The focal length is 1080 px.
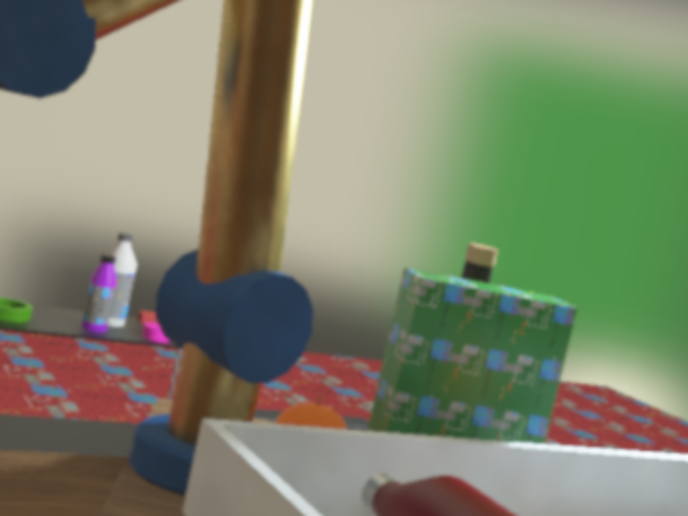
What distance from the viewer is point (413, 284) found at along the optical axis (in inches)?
39.62

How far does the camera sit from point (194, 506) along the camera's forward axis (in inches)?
32.26

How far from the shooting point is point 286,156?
0.87 m

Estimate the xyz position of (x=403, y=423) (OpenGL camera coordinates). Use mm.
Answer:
(54, -152, -1005)

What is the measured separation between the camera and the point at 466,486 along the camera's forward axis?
0.76m

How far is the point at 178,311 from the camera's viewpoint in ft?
2.94

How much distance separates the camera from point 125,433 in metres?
2.30

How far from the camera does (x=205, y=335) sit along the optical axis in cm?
87.0

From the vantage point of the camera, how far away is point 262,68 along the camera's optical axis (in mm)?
840

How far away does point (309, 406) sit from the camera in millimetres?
981
